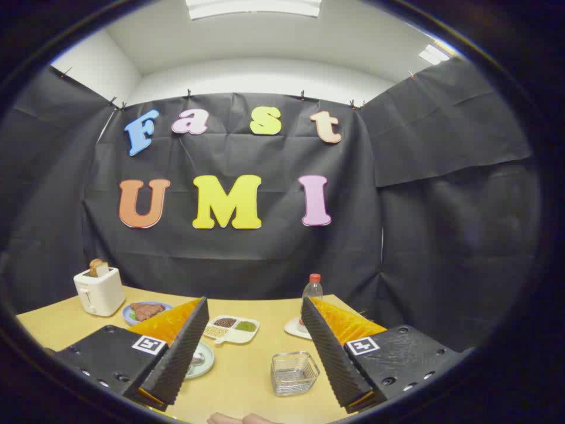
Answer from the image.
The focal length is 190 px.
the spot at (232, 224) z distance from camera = 93.3 centimetres.
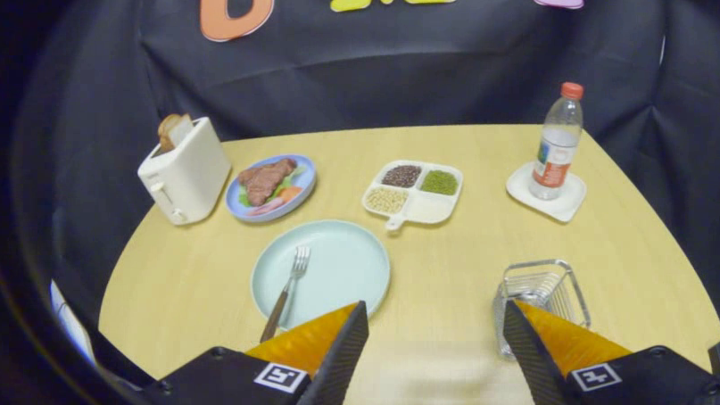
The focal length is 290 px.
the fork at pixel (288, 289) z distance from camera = 38.0 centimetres.
